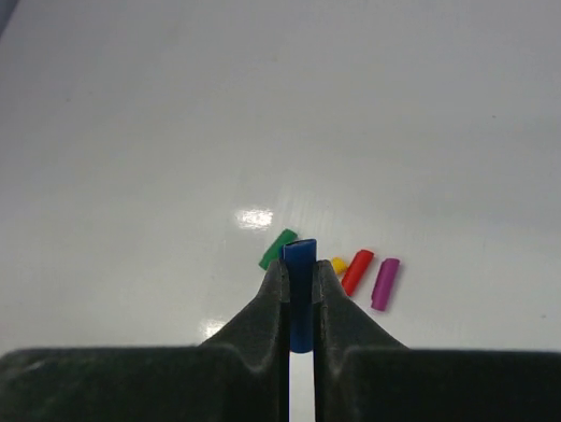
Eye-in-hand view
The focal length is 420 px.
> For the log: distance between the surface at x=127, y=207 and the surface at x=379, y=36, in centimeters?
32.2 cm
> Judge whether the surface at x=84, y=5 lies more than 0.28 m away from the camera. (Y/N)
Y
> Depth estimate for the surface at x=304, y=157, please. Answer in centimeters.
40.3 cm
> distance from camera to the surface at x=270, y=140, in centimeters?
42.8 cm
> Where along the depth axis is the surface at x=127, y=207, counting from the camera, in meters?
0.474 m
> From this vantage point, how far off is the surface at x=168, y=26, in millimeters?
567 mm
